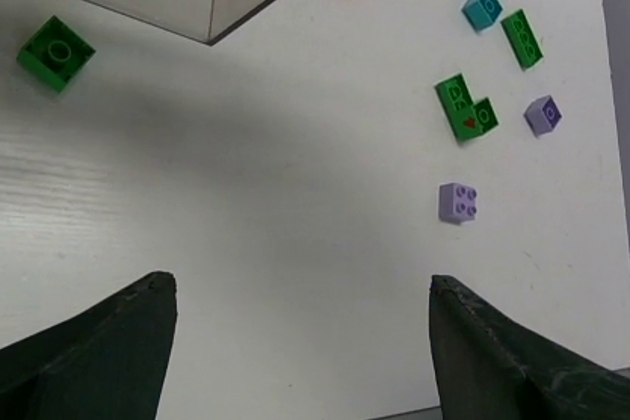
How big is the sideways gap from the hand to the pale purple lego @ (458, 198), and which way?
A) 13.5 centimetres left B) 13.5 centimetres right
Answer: B)
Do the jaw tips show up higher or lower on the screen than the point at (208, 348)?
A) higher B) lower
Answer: A)
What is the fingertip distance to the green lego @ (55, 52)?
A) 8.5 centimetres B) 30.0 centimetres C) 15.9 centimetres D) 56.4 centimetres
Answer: B)
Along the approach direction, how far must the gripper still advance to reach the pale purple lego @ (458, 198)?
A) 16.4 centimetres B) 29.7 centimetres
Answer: B)
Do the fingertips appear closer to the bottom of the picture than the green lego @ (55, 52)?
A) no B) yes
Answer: B)
